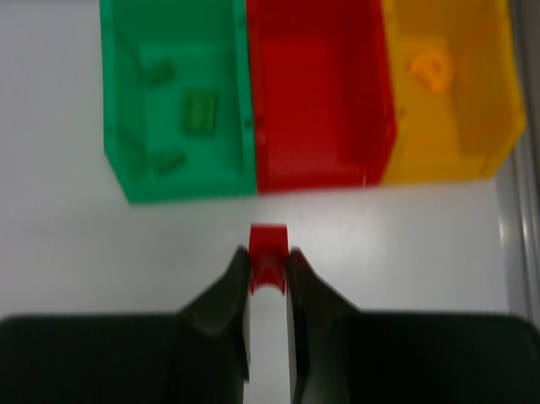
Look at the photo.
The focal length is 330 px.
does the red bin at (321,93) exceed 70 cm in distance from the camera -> No
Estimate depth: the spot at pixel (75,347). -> ~3.2 cm
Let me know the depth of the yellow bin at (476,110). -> ~33.9 cm
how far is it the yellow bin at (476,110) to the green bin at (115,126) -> ~34.7 cm
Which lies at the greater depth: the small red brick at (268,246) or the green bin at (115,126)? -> The green bin
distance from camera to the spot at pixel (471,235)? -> ~36.0 cm
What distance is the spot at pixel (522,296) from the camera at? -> ~36.0 cm
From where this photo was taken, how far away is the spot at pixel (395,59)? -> ~28.6 cm
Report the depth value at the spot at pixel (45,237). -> ~32.8 cm
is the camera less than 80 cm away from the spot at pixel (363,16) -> Yes
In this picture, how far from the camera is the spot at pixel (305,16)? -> ~32.0 cm
